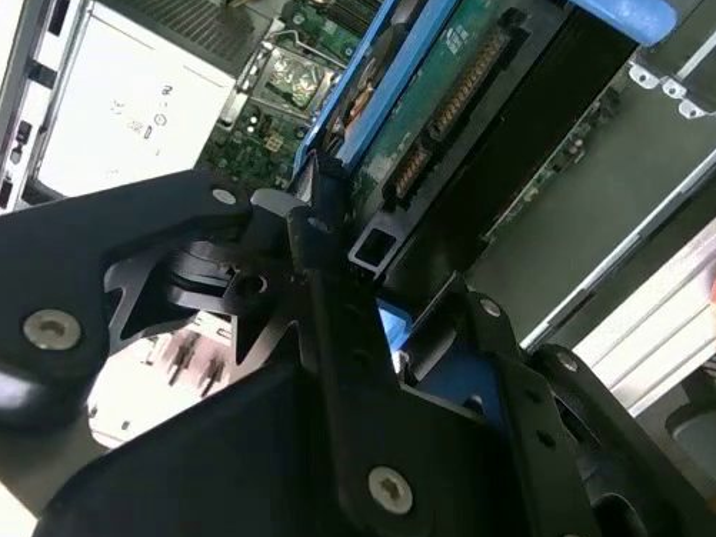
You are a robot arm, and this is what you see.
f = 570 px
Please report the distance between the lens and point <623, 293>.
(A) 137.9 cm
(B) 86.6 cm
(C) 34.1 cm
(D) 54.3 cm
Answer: C
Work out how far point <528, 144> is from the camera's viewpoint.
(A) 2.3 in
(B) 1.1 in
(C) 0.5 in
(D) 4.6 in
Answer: D
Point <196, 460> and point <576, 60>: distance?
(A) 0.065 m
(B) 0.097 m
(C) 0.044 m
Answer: B
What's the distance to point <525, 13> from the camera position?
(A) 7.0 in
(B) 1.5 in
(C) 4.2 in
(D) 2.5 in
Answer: C
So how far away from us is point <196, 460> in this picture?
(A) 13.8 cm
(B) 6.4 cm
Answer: B
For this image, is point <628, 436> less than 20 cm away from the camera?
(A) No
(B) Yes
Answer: B
